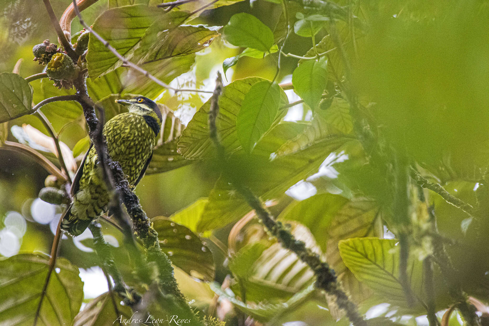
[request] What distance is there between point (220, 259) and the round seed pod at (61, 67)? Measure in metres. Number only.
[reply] 0.265
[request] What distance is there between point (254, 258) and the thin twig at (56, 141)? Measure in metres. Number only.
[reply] 0.257
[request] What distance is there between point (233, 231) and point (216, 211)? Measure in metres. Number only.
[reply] 0.053
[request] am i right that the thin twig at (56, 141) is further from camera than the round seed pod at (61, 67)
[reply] Yes.
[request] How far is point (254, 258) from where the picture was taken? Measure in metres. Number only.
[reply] 0.475
